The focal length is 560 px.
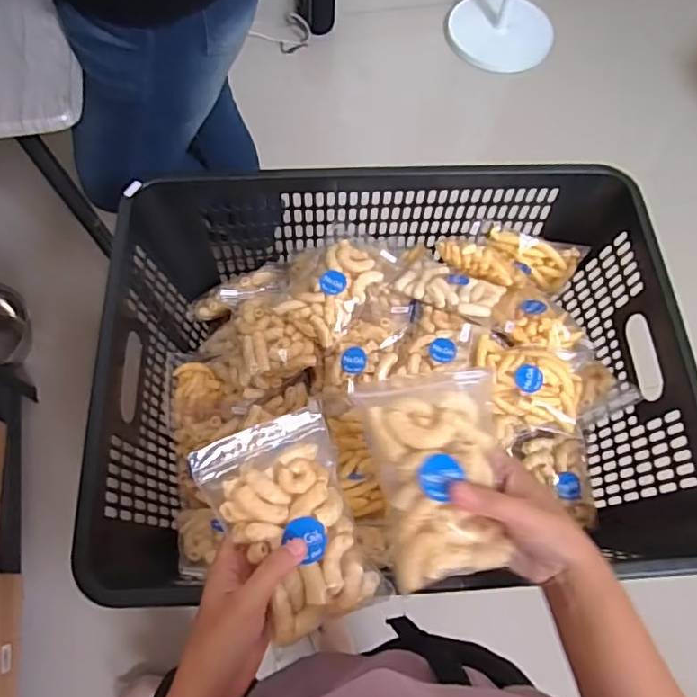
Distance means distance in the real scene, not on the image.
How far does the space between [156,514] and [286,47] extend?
5.849 feet

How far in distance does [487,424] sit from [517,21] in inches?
77.76

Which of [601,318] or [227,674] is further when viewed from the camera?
[601,318]

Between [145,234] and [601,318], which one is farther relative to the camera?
[601,318]

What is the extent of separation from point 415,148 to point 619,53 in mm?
831

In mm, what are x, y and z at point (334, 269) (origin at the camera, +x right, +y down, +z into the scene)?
(-17, -91, 652)

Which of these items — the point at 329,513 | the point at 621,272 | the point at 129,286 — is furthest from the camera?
the point at 621,272

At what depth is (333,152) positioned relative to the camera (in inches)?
85.47

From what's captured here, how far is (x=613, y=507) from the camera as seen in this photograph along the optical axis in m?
0.64

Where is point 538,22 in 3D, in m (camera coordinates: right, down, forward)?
(0.645, -1.110, 1.916)

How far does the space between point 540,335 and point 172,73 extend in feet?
1.88

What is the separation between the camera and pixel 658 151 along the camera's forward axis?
2.13 meters

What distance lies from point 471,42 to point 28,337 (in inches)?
67.49

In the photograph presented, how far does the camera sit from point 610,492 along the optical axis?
0.65 m

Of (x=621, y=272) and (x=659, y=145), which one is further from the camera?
(x=659, y=145)

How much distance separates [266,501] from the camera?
0.38 metres

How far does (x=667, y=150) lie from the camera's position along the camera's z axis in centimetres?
209.4

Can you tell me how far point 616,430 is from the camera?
0.65 meters

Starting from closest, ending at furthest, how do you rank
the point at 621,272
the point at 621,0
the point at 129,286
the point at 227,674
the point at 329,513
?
the point at 227,674 → the point at 329,513 → the point at 129,286 → the point at 621,272 → the point at 621,0

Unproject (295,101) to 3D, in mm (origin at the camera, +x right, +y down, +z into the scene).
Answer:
(-192, -893, 2032)

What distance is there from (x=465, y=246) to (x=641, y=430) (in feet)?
0.91

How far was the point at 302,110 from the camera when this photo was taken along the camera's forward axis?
2057mm

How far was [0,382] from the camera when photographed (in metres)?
1.29
